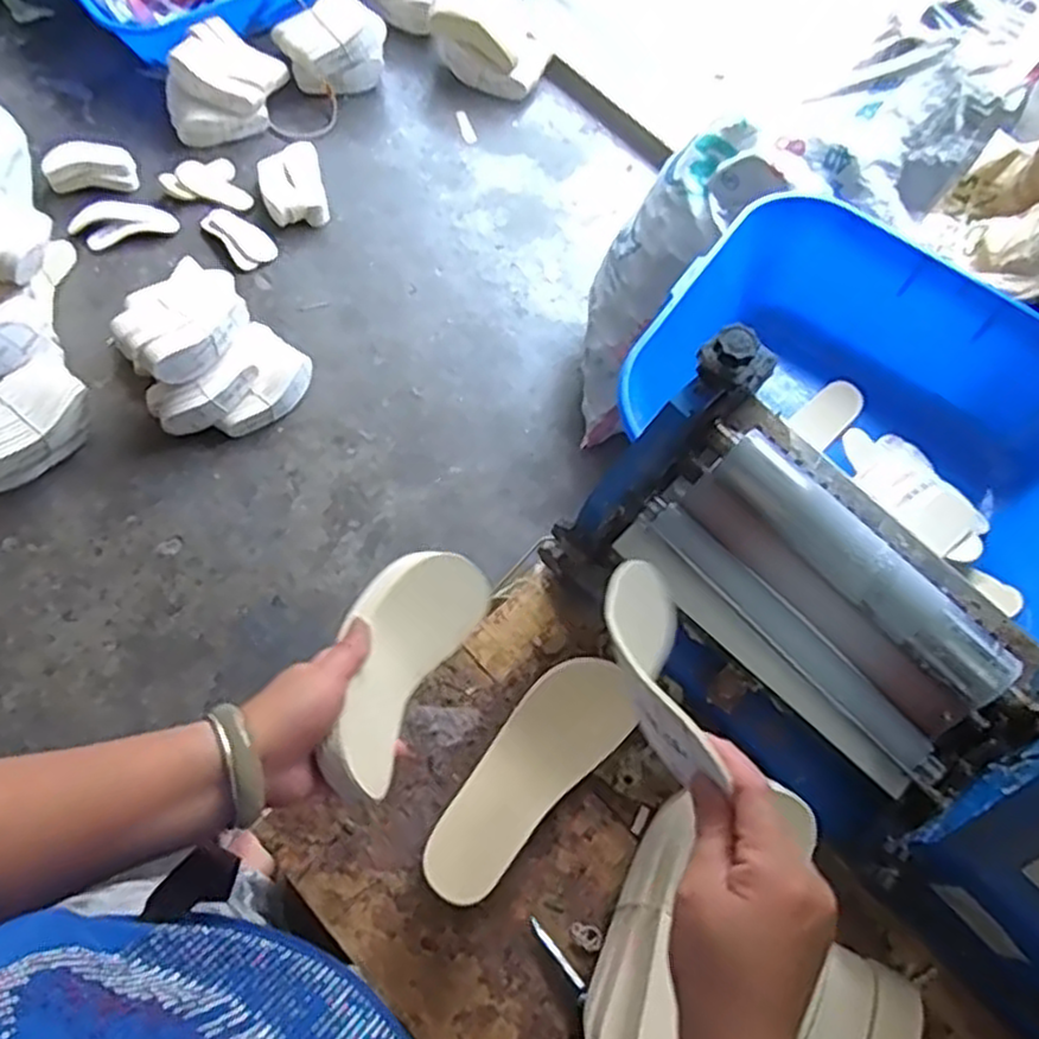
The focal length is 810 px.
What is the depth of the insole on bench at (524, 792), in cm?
65.5
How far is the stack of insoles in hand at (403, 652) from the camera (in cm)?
58.1
